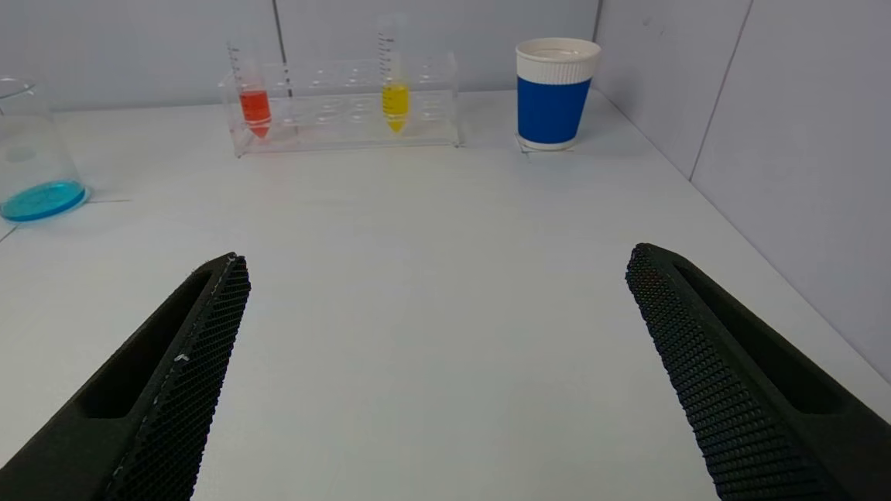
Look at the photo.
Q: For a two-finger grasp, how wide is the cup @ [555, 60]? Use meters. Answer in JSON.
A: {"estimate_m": 0.062}
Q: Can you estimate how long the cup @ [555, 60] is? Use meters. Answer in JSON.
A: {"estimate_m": 0.108}
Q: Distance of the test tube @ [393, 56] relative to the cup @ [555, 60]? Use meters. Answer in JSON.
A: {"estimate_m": 0.152}
